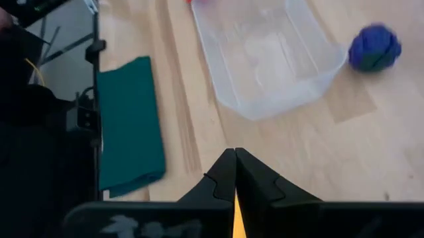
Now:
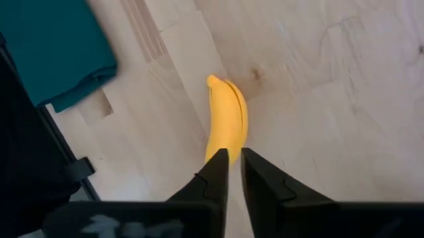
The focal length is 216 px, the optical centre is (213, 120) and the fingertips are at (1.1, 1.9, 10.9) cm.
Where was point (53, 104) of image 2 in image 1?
[110, 191]
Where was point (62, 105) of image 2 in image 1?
[115, 193]
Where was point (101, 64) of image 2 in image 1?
[155, 169]
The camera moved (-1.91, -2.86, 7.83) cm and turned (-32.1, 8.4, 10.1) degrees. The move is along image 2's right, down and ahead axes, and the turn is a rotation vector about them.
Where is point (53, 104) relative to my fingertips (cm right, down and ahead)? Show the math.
Match in image 1: (110, 191)
Lens distortion: small
With the camera's turn undone = (110, 191) rotated by (32.1, -8.4, -10.1) degrees = (78, 88)
Disparity in x = 78 − 53 = 25 px
Pixels from centre = 78 − 213 = -135 px
Depth = (focal length × move right − pixels from centre × move ahead) / disparity = (216 × (-1.91) − (-135) × 7.83) / 25 = (-412.56 − (-1057.05)) / 25 = 644.49 / 25 = 25.8 cm
Right of the camera ≈ -19.3 cm
Down from the camera ≈ -1.9 cm
From the fingertips = (right, down, depth) − fingertips = (-19.3, -1.9, 25.8) − (1.1, 1.9, 10.9) = (-20.4, -3.8, 14.9) cm
Is that point where the fingertips would close? no
